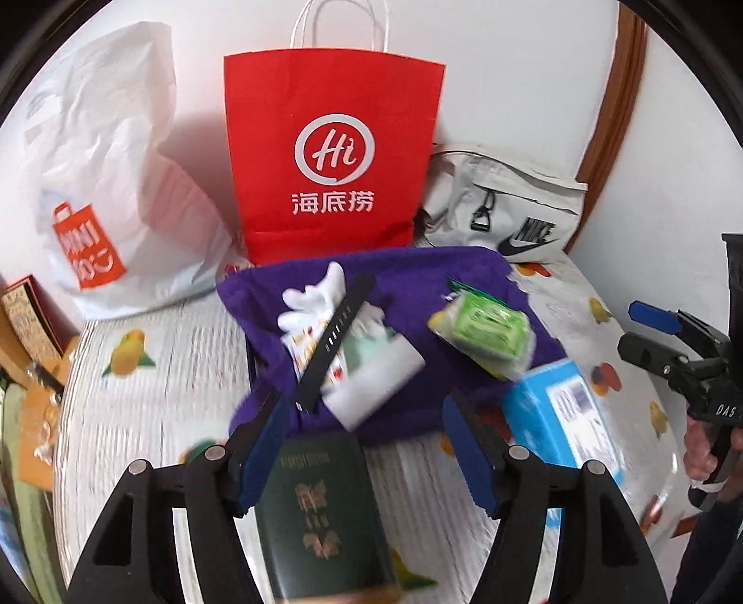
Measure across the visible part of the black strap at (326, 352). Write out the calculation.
Real size ≈ 12.6 cm
Opposite edges: (301, 408), (363, 274)
Apparent size = √((363 - 301)² + (408 - 274)²) = 148 px
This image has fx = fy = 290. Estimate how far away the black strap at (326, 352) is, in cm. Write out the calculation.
Depth = focal length · real size / apparent size = 290 · 12.6 / 148 = 24.7 cm
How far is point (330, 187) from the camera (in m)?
0.298
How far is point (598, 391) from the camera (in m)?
0.296
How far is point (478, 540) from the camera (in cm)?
18.5
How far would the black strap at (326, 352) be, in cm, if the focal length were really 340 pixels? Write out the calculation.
Depth = focal length · real size / apparent size = 340 · 12.6 / 148 = 28.9 cm
